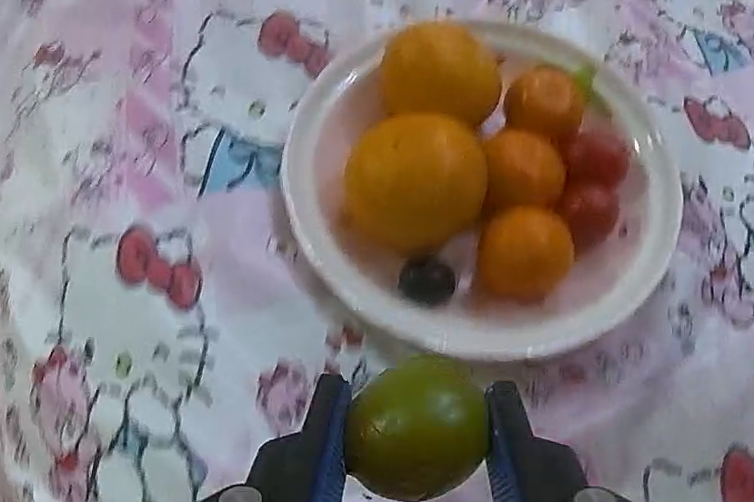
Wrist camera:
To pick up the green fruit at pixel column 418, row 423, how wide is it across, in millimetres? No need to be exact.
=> ~30 millimeters.
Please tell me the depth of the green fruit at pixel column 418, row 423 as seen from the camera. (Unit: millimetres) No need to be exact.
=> ~105 millimeters.
